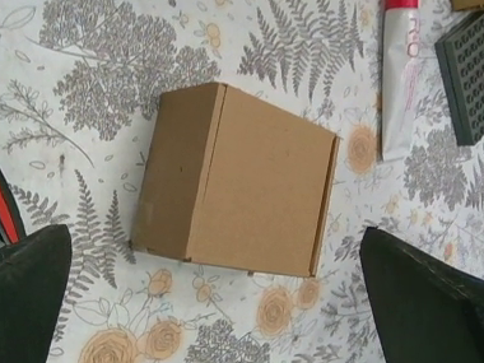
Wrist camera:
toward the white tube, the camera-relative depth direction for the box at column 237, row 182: farther
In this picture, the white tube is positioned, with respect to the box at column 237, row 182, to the right.
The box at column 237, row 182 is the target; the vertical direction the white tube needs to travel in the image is down.
